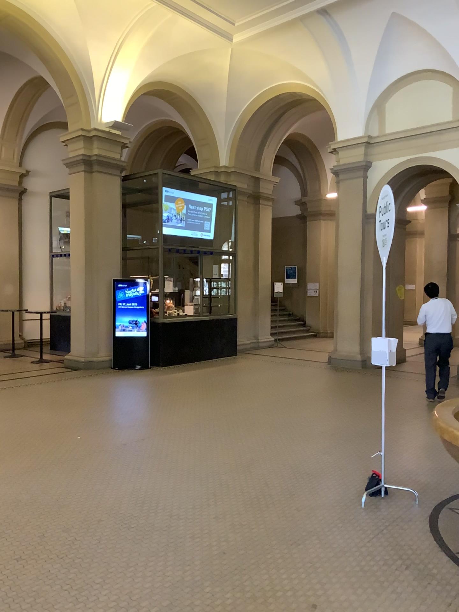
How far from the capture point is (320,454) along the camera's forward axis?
16.0 ft

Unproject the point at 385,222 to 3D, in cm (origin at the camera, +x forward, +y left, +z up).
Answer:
(417, -128, 63)

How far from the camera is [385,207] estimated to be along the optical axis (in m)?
4.14

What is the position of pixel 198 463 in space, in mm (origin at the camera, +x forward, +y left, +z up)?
(4676, 277, -1512)

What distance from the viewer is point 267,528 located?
11.4 feet

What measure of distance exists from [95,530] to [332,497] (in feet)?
5.85

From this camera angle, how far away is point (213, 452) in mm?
4988

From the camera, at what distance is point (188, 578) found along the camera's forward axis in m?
2.88

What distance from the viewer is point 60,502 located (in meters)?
3.85

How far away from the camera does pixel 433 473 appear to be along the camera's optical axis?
4.46m

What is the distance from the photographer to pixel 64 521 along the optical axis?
11.7 feet

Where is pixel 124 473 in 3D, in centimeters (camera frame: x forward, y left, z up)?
(444, 91, -152)

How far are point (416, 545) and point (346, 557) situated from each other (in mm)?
504

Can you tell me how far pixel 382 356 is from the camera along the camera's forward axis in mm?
3951
